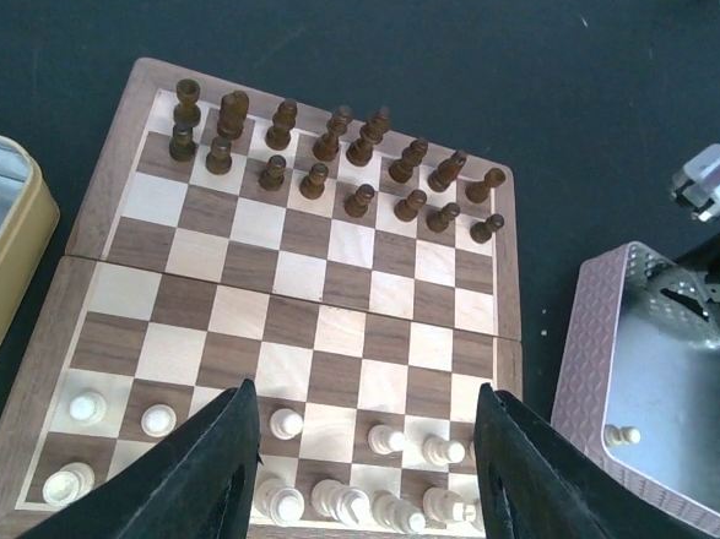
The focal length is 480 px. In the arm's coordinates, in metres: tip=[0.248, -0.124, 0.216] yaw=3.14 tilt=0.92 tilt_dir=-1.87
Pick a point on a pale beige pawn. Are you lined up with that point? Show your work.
Pale beige pawn: pixel (71, 483)
Where the gripper would land if lowered straight down: (242, 442)
Offset right in the picture ≈ -0.075 m
Offset up in the picture ≈ -0.019 m
Picture right, in the arm's axes = (cos(yaw), sin(yaw)) = (cos(3.14), sin(3.14)) = (-1.000, 0.002)
Picture up, in the arm's axes = (-sin(yaw), cos(yaw)) = (-0.002, -1.000)
Move = offset right × picture right + offset up × picture up = -0.075 × (-1.000, 0.002) + (-0.019) × (-0.002, -1.000) = (0.075, 0.019) m
New position = tip + move = (0.248, -0.124) + (0.075, 0.019) = (0.323, -0.105) m
Distance to move = √(0.075² + 0.019²) = 0.077 m
Lined up (within 0.02 m)? 0.077 ≥ 0.02, so no
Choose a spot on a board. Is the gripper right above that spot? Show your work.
Board: pixel (229, 282)
Where the gripper would land if lowered straight down: (242, 442)
Offset right in the picture ≈ -0.019 m
Offset up in the picture ≈ 0.086 m
Picture right, in the arm's axes = (cos(yaw), sin(yaw)) = (cos(3.14), sin(3.14)) = (-1.000, 0.002)
Picture up, in the arm's axes = (-sin(yaw), cos(yaw)) = (-0.002, -1.000)
Move = offset right × picture right + offset up × picture up = -0.019 × (-1.000, 0.002) + 0.086 × (-0.002, -1.000) = (0.019, -0.086) m
New position = tip + move = (0.248, -0.124) + (0.019, -0.086) = (0.267, -0.210) m
Distance to move = √(0.019² + (-0.086)²) = 0.088 m
Lined up (within 0.02 m)? 0.088 ≥ 0.02, so no
